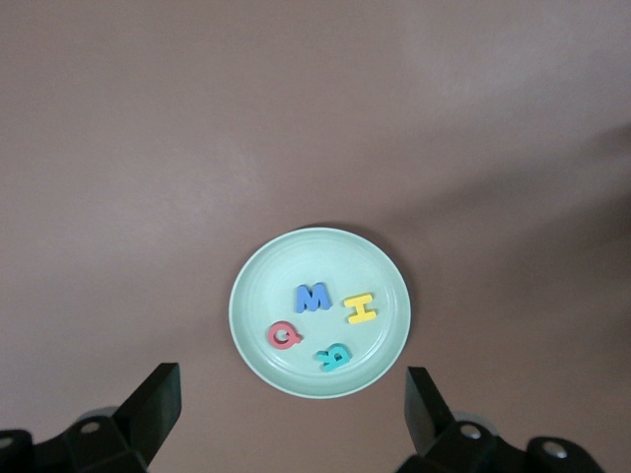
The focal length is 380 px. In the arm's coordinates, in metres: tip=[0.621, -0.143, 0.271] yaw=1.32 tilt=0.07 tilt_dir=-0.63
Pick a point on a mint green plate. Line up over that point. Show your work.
Mint green plate: at (331, 256)
Spot straight below the gripper: (315, 259)
Offset right in the picture ≈ 0.018 m
Offset up in the picture ≈ 0.003 m
Picture right, in the arm's axes = (cos(yaw), sin(yaw)) = (cos(1.32), sin(1.32)) = (0.248, 0.969)
Picture up, in the arm's axes = (-sin(yaw), cos(yaw)) = (-0.969, 0.248)
Move = offset right · picture right + offset up · picture up = 0.018 · (0.248, 0.969) + 0.003 · (-0.969, 0.248) = (0.002, 0.018) m
New position = tip + move = (0.621, -0.143) + (0.002, 0.018) = (0.623, -0.125) m
Length of the move = √(0.002² + 0.018²) = 0.018 m
Lined up already (within 0.02 m)? 0.018 < 0.02, so yes
